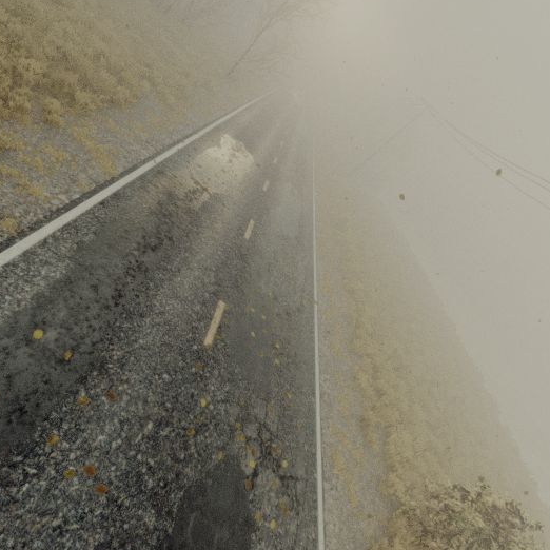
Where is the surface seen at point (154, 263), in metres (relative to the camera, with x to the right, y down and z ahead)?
(-2.63, -0.27, 7.60)

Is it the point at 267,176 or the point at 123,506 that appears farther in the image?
the point at 267,176

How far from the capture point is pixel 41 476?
4235mm

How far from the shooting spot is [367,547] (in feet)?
25.0

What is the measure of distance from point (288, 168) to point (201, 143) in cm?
884

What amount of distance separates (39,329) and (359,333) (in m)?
11.3

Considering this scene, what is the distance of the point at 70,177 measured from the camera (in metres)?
7.66

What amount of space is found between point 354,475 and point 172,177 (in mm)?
9729

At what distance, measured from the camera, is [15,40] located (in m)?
8.79

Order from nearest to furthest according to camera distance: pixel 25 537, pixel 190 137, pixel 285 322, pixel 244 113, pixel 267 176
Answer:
pixel 25 537 < pixel 285 322 < pixel 190 137 < pixel 267 176 < pixel 244 113

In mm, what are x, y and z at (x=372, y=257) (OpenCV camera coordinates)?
(6923, -1286, 23312)

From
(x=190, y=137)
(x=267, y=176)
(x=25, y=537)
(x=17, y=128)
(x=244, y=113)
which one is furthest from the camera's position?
(x=244, y=113)

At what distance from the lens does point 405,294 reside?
25.5 m

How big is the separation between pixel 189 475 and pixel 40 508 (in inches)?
76.2

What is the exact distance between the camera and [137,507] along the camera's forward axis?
472 cm

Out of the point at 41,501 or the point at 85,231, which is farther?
the point at 85,231

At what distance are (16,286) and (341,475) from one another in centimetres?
772

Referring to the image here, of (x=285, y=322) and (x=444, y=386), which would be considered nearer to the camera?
(x=285, y=322)

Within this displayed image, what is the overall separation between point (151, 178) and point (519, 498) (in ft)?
69.0

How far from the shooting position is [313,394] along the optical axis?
918cm

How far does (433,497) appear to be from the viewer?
9.73 meters

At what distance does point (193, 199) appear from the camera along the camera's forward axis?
1047cm
